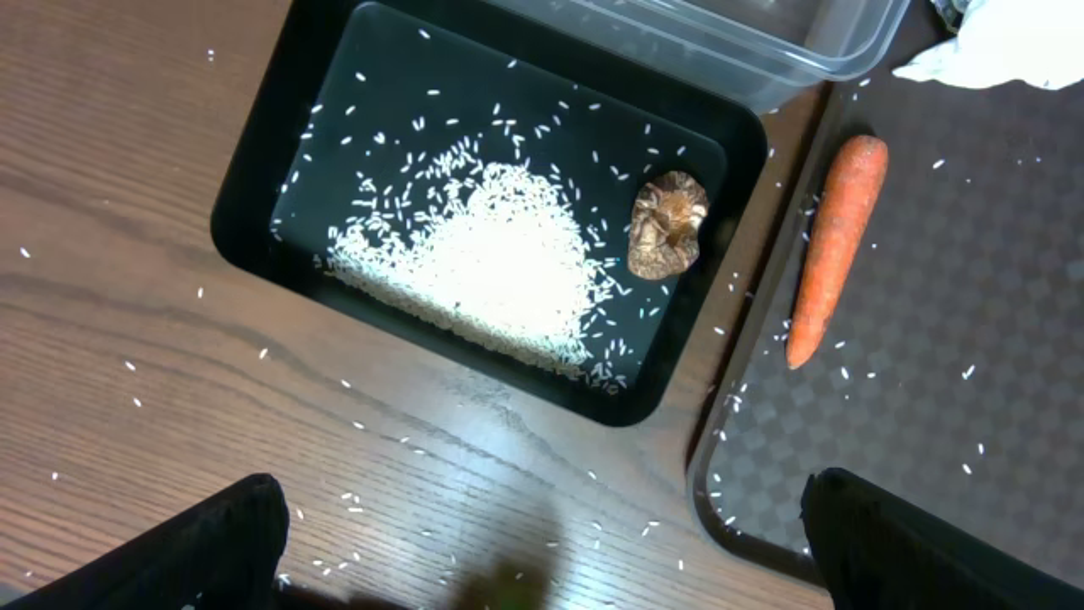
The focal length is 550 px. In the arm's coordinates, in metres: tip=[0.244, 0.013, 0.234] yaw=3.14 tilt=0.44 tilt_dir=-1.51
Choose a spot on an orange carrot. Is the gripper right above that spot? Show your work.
Orange carrot: at (859, 166)
Where the gripper would land: (554, 353)
Gap right in the picture ≈ 0.167 m
Gap up in the picture ≈ 0.107 m
Picture right, in the arm's axes = (cos(yaw), sin(yaw)) = (cos(3.14), sin(3.14)) = (-1.000, 0.002)
Picture up, in the arm's axes = (-sin(yaw), cos(yaw)) = (-0.002, -1.000)
Move = gap right · picture right + gap up · picture up = 0.167 · (-1.000, 0.002) + 0.107 · (-0.002, -1.000) = (-0.167, -0.107) m
Goal = tip + move = (0.244, 0.013) + (-0.167, -0.107) = (0.077, -0.094) m
Distance to move = √((-0.167)² + (-0.107)²) = 0.198 m
Lined up (within 0.02 m)? 0.198 ≥ 0.02, so no
